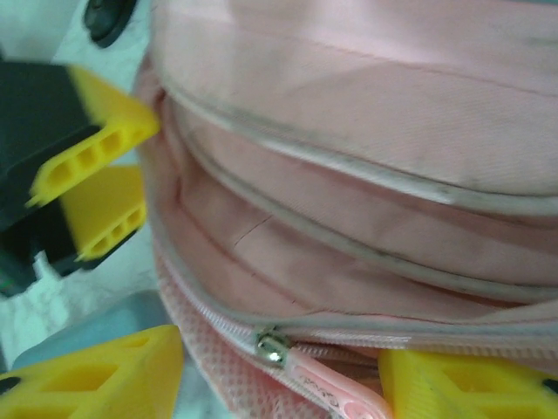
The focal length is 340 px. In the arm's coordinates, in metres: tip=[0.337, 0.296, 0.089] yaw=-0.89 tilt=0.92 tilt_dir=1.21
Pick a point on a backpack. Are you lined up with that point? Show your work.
Backpack: pixel (407, 214)
Where the gripper would land if lowered straight down: (281, 344)
Gap right in the picture ≈ 0.035 m
Gap up in the picture ≈ 0.035 m
Picture right, in the arm's axes = (cos(yaw), sin(yaw)) = (cos(-0.89), sin(-0.89)) = (0.629, -0.777)
Picture up, in the arm's axes = (-sin(yaw), cos(yaw)) = (0.777, 0.629)
Move = gap right * picture right + gap up * picture up = 0.035 * (0.629, -0.777) + 0.035 * (0.777, 0.629) = (0.049, -0.005) m
Goal = tip + move = (0.337, 0.296) + (0.049, -0.005) = (0.386, 0.291) m
Distance to move = sqrt(0.049^2 + (-0.005)^2) = 0.049 m
Lined up (within 0.02 m)? 0.049 >= 0.02, so no
